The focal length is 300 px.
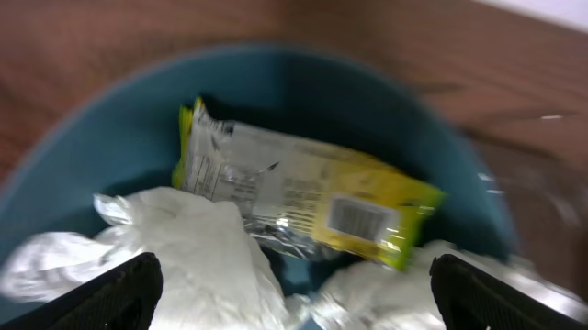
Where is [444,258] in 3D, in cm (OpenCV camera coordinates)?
(4.6, 2.9, 9.2)

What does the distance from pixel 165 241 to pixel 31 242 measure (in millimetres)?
44

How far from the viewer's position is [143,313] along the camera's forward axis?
85 millimetres

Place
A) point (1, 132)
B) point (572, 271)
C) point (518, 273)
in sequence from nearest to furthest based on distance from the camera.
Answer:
point (518, 273) → point (1, 132) → point (572, 271)

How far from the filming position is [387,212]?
5.33 inches

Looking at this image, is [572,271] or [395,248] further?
[572,271]

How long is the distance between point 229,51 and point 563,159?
0.225 m

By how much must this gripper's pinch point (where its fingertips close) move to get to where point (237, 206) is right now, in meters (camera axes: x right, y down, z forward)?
(-0.024, -0.017, 0.029)

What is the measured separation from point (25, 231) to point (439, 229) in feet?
0.545

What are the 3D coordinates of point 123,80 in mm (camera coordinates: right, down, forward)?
(-91, -45, 156)

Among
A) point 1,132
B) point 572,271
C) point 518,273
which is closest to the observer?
point 518,273

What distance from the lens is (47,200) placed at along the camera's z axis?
4.18 inches

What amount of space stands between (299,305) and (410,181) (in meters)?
0.078

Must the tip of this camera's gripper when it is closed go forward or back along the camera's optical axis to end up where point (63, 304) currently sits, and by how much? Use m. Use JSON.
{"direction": "back", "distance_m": 0.033}

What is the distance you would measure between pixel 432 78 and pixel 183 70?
5.92 inches

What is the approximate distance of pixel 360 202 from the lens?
0.136 meters

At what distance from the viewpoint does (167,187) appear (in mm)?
133

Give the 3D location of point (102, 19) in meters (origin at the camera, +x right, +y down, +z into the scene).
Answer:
(-0.103, -0.078, 0.157)

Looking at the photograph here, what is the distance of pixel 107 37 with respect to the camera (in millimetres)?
157

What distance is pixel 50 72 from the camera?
0.150 m

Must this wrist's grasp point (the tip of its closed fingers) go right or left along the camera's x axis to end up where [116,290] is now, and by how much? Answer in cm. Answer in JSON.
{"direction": "left", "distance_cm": 4.3}

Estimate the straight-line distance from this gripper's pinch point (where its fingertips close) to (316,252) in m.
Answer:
0.053

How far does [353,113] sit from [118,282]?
10.7 centimetres

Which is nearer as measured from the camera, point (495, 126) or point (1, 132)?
point (1, 132)

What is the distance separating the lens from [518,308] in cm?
6.2

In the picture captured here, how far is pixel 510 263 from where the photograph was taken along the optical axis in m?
0.118

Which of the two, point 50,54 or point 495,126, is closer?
point 50,54
